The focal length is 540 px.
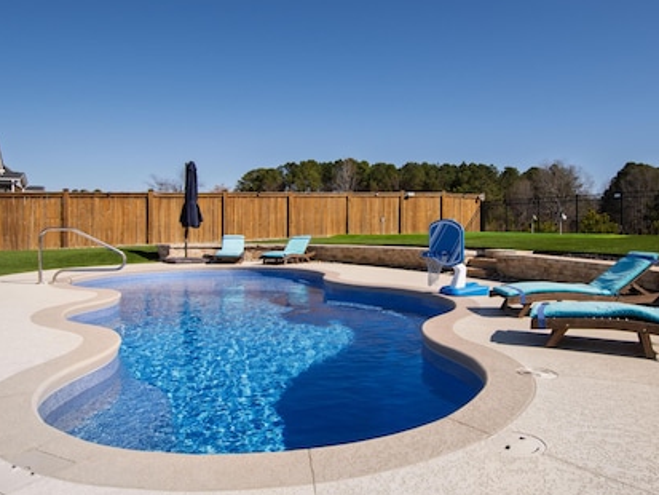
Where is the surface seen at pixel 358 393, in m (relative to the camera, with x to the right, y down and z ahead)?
(0.30, 1.41, 5.33)

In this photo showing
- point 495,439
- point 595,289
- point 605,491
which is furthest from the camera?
point 595,289

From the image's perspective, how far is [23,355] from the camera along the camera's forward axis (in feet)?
18.0

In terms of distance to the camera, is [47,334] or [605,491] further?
[47,334]

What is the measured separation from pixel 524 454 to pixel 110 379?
4.22m

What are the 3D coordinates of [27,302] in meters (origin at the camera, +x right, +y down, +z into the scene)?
(-4.66, 0.84, 8.94)

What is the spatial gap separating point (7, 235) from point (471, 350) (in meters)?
18.7

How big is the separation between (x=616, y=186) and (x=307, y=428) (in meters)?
42.9

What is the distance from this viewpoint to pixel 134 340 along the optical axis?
752 cm

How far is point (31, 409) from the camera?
12.9ft

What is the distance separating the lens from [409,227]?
78.4 feet

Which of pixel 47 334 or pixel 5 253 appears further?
pixel 5 253

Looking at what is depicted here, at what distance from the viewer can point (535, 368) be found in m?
4.65

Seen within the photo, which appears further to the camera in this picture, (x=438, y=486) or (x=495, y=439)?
(x=495, y=439)

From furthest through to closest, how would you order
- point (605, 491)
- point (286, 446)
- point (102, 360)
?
point (102, 360) → point (286, 446) → point (605, 491)

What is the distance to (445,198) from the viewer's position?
24.1m

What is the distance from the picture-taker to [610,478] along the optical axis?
263cm

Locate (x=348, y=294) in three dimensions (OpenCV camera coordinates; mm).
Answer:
(414, 937, 10920)

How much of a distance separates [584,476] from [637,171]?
147 ft

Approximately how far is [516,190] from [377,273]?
1423 inches

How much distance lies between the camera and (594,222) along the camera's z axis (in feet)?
71.5

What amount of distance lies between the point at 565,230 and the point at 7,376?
86.7 ft

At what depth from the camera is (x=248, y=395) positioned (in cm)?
535
